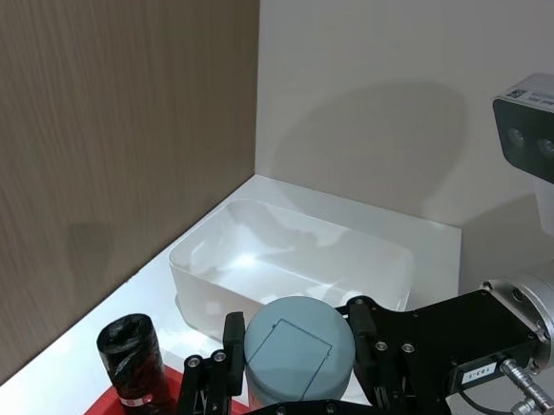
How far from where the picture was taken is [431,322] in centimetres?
22.0

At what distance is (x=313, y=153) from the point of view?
0.847 m

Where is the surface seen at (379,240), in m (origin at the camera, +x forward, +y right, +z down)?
(0.537, 0.148, 0.047)

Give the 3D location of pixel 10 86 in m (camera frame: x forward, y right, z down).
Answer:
(0.370, -0.263, -0.120)

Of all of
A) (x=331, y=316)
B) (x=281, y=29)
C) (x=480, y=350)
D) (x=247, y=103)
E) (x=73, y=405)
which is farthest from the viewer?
(x=247, y=103)

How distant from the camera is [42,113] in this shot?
0.407 metres

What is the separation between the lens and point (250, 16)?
0.734 m

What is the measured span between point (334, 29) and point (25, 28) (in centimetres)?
52.1

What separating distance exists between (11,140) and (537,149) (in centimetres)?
45.0

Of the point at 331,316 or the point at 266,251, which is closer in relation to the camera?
the point at 331,316

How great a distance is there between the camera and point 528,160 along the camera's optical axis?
6.89 inches

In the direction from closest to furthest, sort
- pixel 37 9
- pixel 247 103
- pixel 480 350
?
pixel 480 350
pixel 37 9
pixel 247 103

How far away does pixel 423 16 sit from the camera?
630mm

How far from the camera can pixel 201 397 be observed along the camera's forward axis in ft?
0.490

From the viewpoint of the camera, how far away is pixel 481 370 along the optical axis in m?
0.201

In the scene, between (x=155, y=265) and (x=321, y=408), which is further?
(x=155, y=265)

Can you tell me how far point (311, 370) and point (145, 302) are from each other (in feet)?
1.551

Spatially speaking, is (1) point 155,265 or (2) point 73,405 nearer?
(2) point 73,405

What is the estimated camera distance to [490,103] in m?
0.644

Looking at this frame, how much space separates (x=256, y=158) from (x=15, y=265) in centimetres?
58.5

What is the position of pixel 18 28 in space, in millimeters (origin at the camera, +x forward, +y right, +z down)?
(361, -250, -174)

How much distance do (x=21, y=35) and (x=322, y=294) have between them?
498mm

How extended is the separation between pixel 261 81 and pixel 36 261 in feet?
1.869
